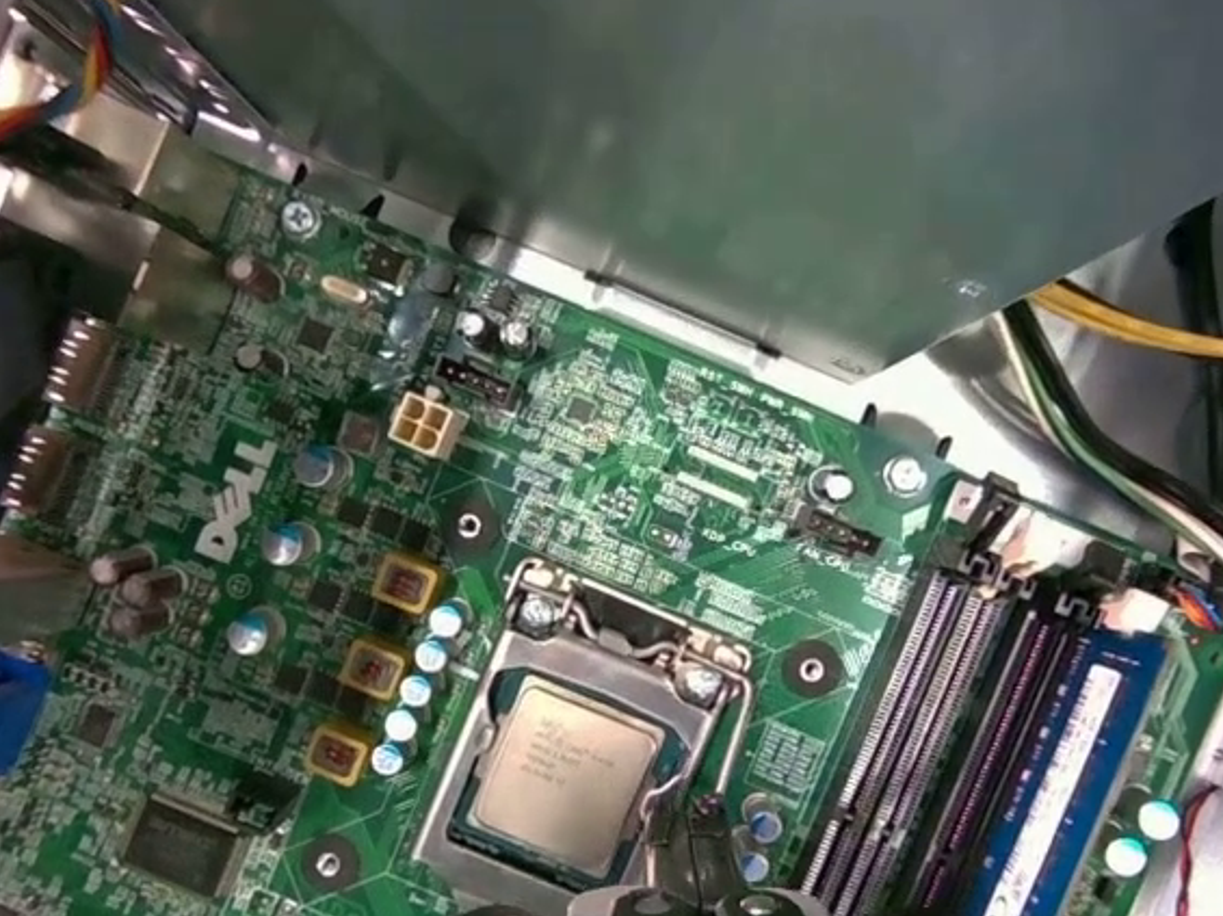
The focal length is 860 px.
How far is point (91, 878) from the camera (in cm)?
17.5
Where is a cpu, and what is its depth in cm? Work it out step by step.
Pixel: (568, 763)
Endpoints: (529, 850), (591, 702)
Size in pixels = sqrt((591 - 529)^2 + (850 - 702)^2) = 160 px
Physical size: about 3.2 cm
Distance = focal length * physical size / size in pixels = 860 * 3.2 / 160 = 17.2 cm
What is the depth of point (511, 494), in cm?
17.5
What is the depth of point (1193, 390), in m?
0.185
